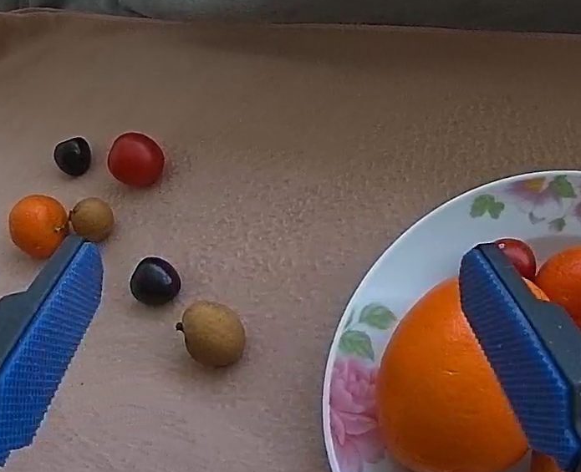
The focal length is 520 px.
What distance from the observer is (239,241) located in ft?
0.874

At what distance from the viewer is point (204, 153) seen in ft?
0.998

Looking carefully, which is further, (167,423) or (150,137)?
(150,137)

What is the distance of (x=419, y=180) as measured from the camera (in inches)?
10.18

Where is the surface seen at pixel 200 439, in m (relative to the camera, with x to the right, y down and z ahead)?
(-0.038, 0.092, 0.214)

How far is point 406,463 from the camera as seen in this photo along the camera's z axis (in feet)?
0.520

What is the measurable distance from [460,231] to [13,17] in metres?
0.416

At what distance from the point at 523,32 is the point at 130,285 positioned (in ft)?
0.878

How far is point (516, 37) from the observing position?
27.6 centimetres

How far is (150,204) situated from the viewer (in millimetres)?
294

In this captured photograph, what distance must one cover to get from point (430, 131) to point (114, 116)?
214 mm

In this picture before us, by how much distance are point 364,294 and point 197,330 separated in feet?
0.238

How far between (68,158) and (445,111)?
23.6cm

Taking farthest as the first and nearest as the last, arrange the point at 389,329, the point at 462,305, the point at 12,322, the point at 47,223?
the point at 47,223 > the point at 389,329 > the point at 462,305 > the point at 12,322

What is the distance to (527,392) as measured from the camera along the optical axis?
0.277ft

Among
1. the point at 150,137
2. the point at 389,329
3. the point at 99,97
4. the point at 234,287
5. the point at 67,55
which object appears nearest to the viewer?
the point at 389,329

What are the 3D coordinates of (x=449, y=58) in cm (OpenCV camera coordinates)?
(9.7, -10.4, 28.7)

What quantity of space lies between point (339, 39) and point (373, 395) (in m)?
0.229

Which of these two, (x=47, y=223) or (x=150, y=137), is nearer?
(x=47, y=223)

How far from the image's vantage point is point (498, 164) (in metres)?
0.251

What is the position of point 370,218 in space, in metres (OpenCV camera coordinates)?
(0.040, -0.008, 0.255)

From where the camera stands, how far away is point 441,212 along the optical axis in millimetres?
213
